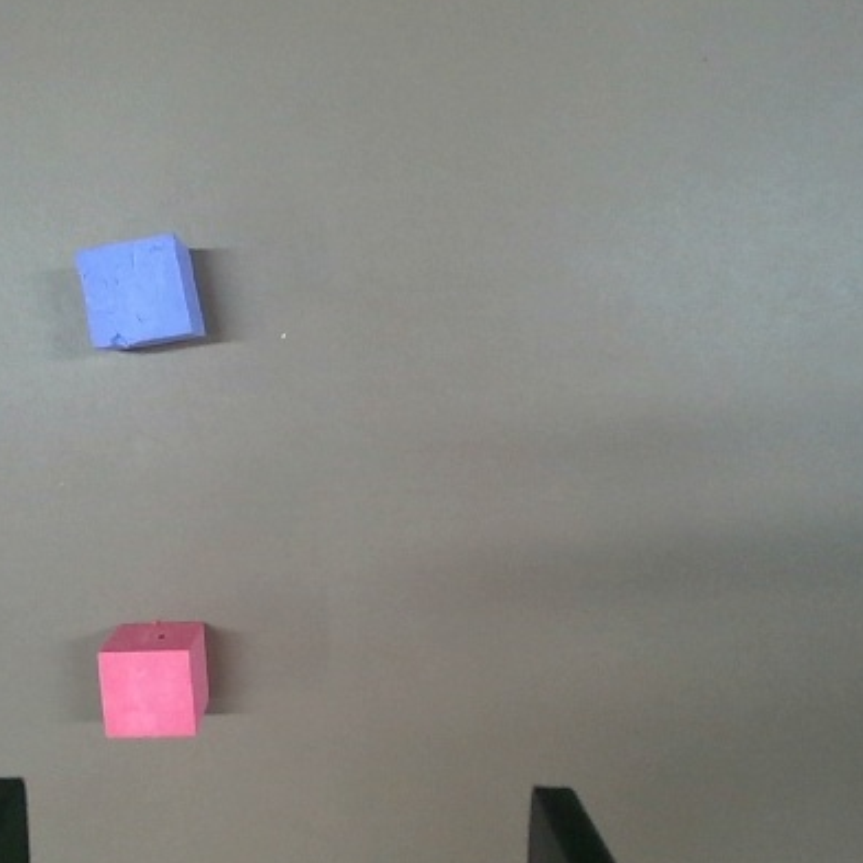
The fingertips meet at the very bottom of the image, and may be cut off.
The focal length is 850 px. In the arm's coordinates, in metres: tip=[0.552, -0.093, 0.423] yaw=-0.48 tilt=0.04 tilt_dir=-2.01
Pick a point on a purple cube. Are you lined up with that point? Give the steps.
Purple cube: at (139, 293)
Spot straight below the gripper: (318, 523)
Offset right in the image: about -0.102 m
Offset up in the image: about 0.150 m
Image right, in the arm's axes = (cos(yaw), sin(yaw)) = (cos(-0.48), sin(-0.48)) = (0.887, -0.462)
Image up, in the arm's axes = (-sin(yaw), cos(yaw)) = (0.462, 0.887)
Move = offset right * image right + offset up * image up = -0.102 * (0.887, -0.462) + 0.150 * (0.462, 0.887) = (-0.021, 0.180) m
New position = tip + move = (0.552, -0.093) + (-0.021, 0.180) = (0.531, 0.087) m
Length of the move = sqrt((-0.021)^2 + 0.180^2) = 0.181 m
Lined up (within 0.02 m)? 0.181 >= 0.02, so no
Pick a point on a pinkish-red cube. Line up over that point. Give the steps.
Pinkish-red cube: at (152, 681)
Spot straight below the gripper: (318, 523)
Offset right in the image: about -0.109 m
Offset up in the image: about -0.093 m
Image right, in the arm's axes = (cos(yaw), sin(yaw)) = (cos(-0.48), sin(-0.48)) = (0.887, -0.462)
Image up, in the arm's axes = (-sin(yaw), cos(yaw)) = (0.462, 0.887)
Move = offset right * image right + offset up * image up = -0.109 * (0.887, -0.462) + (-0.093) * (0.462, 0.887) = (-0.140, -0.032) m
New position = tip + move = (0.552, -0.093) + (-0.140, -0.032) = (0.412, -0.125) m
Length of the move = sqrt((-0.140)^2 + (-0.032)^2) = 0.144 m
Lined up to begin with (within 0.02 m)? 0.144 >= 0.02, so no
